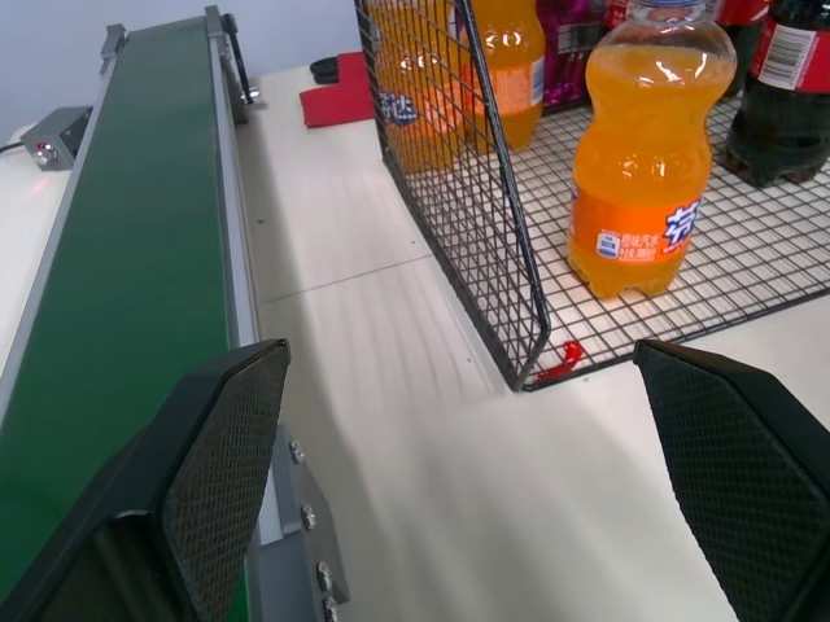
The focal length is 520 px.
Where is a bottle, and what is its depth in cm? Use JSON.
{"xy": [642, 170], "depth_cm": 22.8}
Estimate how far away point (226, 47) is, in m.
0.474
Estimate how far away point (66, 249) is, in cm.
25.3
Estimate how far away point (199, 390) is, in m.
0.073
